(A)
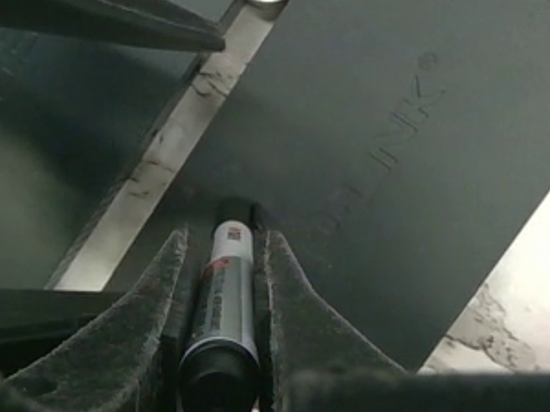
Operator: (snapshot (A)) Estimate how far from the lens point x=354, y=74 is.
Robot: About 21.8 cm.
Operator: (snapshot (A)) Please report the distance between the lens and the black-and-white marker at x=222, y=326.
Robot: About 10.2 cm.
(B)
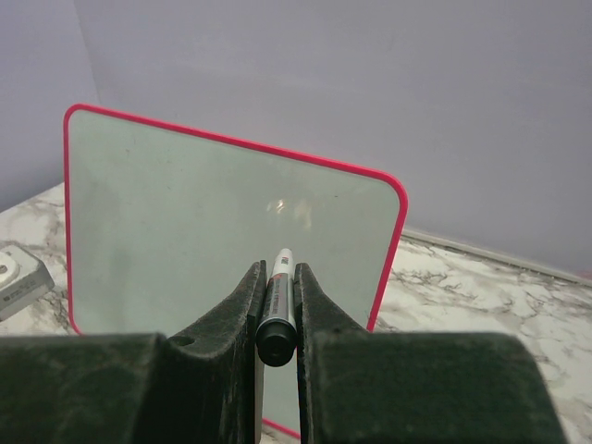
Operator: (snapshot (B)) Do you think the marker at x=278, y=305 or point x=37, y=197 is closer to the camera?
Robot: The marker at x=278, y=305.
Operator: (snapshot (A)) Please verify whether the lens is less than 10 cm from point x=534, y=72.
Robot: Nope.
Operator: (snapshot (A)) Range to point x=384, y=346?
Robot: About 23.4 cm.
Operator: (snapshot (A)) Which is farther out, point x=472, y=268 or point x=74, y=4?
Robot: Point x=472, y=268.
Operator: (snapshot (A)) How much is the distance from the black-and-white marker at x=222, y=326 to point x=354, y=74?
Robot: About 13.4 cm.
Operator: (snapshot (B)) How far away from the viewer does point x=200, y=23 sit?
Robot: About 67.5 cm.
